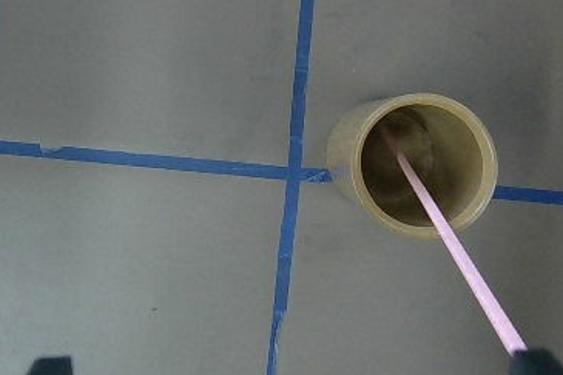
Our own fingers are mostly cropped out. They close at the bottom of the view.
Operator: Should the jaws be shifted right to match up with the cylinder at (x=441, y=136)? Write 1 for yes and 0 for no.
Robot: 1
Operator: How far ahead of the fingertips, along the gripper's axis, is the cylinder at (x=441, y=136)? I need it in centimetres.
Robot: 32.6
